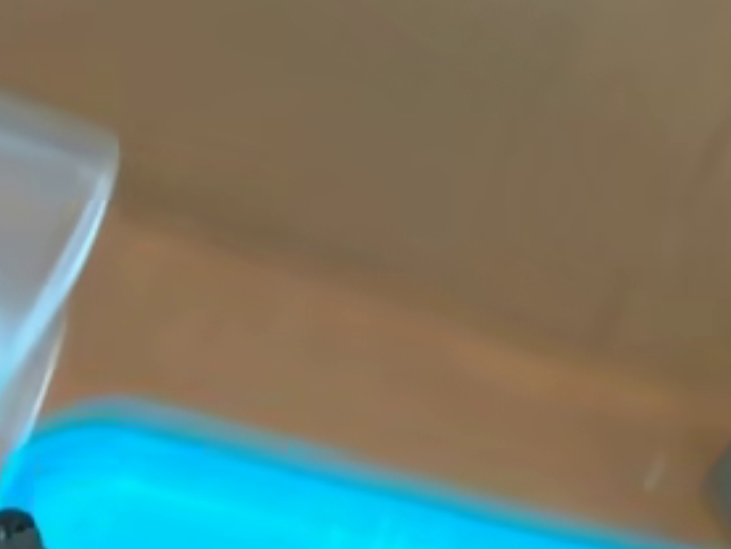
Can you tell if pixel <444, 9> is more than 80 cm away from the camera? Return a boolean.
false
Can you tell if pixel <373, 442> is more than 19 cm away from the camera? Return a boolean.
true
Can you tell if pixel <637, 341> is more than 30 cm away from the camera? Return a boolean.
true
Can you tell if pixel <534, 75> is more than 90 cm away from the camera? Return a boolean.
false
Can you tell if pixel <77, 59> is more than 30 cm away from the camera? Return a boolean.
true
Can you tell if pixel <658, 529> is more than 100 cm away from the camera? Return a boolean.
false
